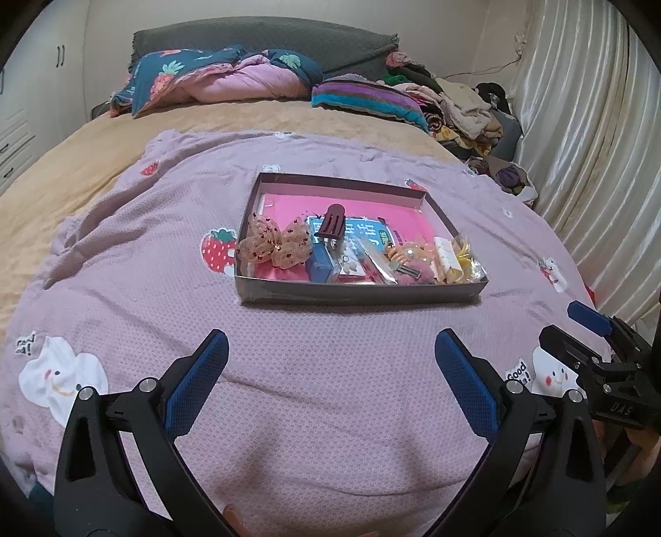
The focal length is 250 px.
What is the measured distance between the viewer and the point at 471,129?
1393 millimetres

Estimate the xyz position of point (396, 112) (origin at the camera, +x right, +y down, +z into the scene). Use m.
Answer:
(0.326, -0.744, 1.066)

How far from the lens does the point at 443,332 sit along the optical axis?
0.105 metres

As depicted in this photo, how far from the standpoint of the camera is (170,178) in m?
0.372

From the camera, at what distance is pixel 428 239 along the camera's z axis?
0.388 metres

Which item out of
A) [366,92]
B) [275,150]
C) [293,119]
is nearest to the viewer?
[275,150]

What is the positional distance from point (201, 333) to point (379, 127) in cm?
100.2

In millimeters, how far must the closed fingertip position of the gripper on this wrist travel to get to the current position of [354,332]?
121

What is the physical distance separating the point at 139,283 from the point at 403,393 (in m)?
0.300

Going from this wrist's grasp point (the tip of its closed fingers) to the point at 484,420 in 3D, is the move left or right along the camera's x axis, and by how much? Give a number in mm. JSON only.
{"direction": "right", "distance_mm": 50}

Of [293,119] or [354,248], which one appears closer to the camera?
[354,248]

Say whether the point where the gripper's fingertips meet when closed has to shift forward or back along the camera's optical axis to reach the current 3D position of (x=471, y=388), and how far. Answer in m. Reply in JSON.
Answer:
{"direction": "back", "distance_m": 0.058}

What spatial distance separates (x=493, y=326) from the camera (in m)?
0.275

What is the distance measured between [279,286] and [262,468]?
16.2 centimetres

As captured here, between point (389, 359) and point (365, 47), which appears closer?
point (389, 359)

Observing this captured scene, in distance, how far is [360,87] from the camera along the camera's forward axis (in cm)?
101.1

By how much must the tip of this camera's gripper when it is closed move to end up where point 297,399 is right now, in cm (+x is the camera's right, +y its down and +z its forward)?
(-2.7, 7.7, 5.6)

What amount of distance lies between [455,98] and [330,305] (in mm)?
1920

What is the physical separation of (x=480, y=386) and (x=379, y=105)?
1.269 metres

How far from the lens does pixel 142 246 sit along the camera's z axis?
0.268 m

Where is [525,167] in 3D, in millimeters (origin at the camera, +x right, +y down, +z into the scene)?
(1477, -724, 1401)

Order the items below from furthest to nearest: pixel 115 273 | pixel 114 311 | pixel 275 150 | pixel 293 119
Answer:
pixel 293 119
pixel 275 150
pixel 115 273
pixel 114 311

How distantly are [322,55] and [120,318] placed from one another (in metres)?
2.066

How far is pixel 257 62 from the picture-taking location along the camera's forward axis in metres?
0.957

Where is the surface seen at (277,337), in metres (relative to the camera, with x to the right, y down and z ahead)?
(-0.048, 0.068, 0.225)

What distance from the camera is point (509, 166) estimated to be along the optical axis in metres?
1.332
